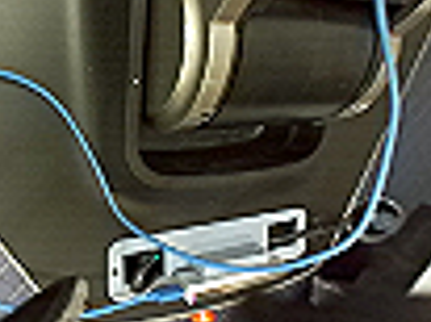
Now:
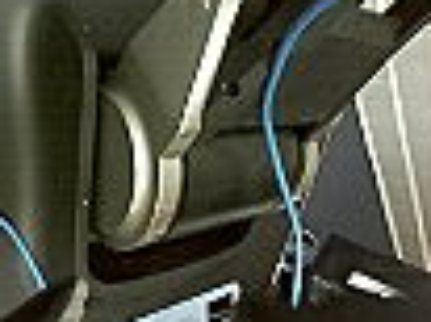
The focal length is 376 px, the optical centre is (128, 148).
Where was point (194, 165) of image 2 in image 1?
[252, 22]
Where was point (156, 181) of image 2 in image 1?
[209, 37]
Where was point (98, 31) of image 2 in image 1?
out of view
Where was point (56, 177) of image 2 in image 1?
[106, 54]
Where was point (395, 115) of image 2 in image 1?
out of view
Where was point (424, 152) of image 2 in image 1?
out of view
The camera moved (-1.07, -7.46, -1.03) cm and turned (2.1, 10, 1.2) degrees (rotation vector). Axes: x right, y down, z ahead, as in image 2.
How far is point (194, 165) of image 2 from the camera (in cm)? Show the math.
Same point in image 1: (252, 22)
Lens distortion: small
With the camera's turn undone = (252, 22) rotated by (-2.1, -10, -1.2) degrees = (179, 40)
Disparity in y = 40 - 165 = -125 px
Pixels from centre = 40 - 148 = -108 px
Depth = (focal length × move down - pixels from centre × move ahead) / disparity = (376 × (-7.46) - (-108) × (-1.03)) / (-125) = (-2804.96 - 111.24) / (-125) = -2916.2 / (-125) = 23.3 cm
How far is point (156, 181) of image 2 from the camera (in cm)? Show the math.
Same point in image 1: (209, 37)
Lens distortion: small
With the camera's turn undone = (209, 37) rotated by (-2.1, -10, -1.2) degrees = (140, 53)
Disparity in y = 53 - 181 = -128 px
Pixels from centre = 53 - 148 = -95 px
Depth = (focal length × move down - pixels from centre × move ahead) / disparity = (376 × (-7.46) - (-95) × (-1.03)) / (-128) = (-2804.96 - 97.85) / (-128) = -2902.81 / (-128) = 22.7 cm
